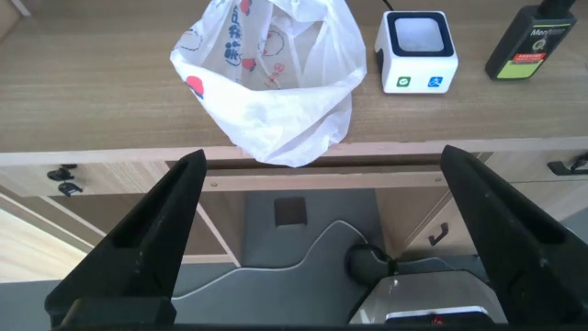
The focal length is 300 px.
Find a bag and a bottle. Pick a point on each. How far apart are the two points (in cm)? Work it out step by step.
Bag: pixel (268, 58), depth ≈ 49.8 cm
Bottle: pixel (544, 22), depth ≈ 39.0 cm
Offset in the image plane ≈ 36.6 cm
Depth offset = 49.8 − 39.0 = 10.8 cm
Straight-line distance = √(offset in the image plane² + depth offset²) = √(36.6² + 10.8²) = 38.2 cm
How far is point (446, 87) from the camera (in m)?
0.442
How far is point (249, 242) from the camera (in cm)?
107.3
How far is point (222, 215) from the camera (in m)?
0.810
